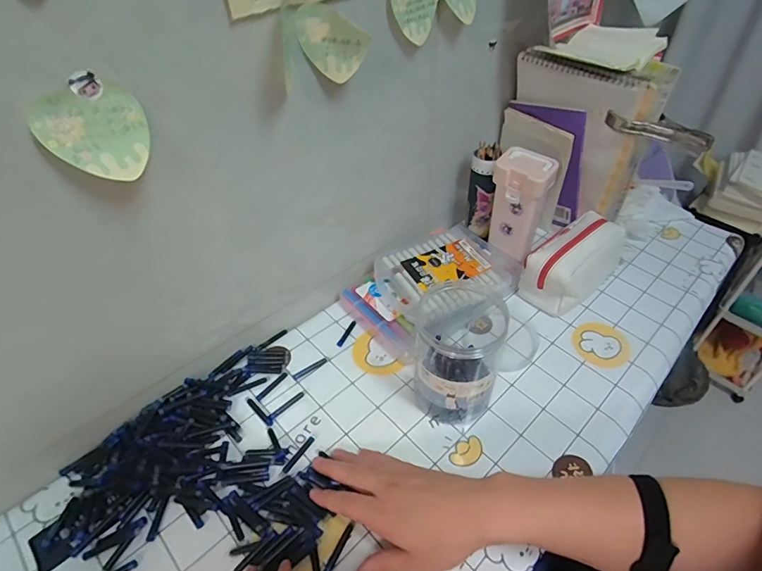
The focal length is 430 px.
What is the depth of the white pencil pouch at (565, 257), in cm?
68.3
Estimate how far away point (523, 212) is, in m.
0.642
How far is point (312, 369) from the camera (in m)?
0.554
